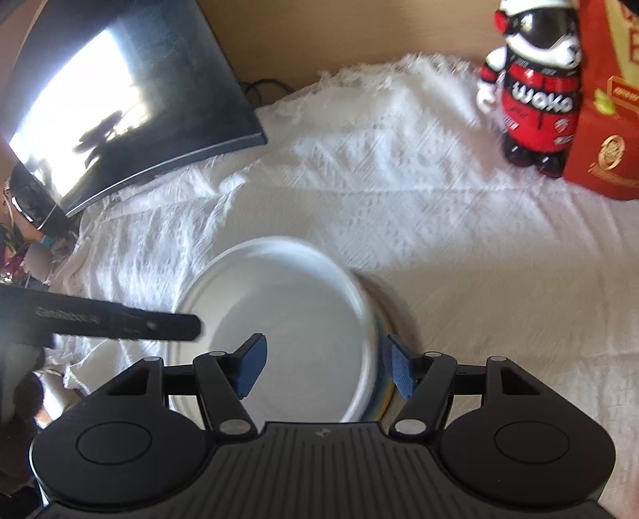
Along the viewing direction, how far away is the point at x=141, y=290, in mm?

Around 400 mm

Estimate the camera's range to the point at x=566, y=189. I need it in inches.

Around 10.3 in

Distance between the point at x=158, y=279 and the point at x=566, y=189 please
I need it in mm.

Around 559 mm

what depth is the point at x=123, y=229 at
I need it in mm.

Around 465 mm

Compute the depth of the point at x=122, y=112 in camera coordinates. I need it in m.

Around 0.344 m

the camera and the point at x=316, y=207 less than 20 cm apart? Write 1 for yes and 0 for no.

0

